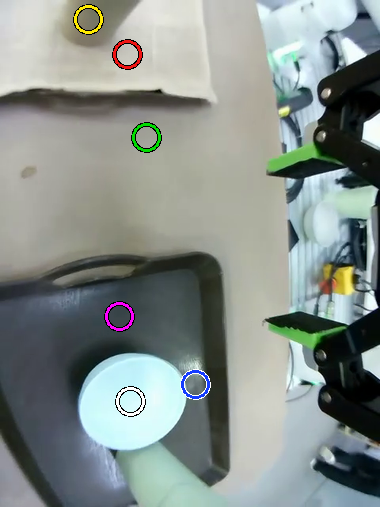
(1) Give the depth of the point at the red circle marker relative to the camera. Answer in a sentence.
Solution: The depth is 27.0 cm.
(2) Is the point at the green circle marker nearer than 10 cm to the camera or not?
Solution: no
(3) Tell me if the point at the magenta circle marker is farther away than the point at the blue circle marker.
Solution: no
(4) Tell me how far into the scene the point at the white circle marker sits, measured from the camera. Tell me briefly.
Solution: Roughly 24.9 cm from the viewpoint.
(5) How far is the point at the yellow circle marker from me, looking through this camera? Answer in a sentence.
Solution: It's roughly 19.2 cm from the lens.
